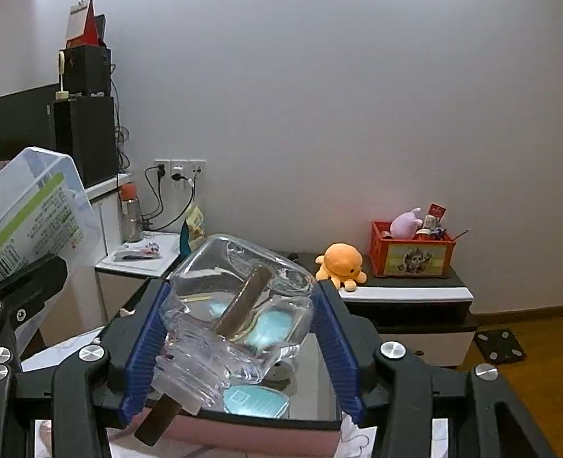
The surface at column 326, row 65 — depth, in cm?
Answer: 122.3 centimetres
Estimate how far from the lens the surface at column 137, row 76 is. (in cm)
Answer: 127.5 centimetres
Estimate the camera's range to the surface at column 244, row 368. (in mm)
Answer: 90 millimetres
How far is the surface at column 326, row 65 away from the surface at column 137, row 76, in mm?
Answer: 815 millimetres
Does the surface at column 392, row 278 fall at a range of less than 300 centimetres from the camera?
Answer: yes
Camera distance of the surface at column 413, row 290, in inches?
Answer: 45.9 inches
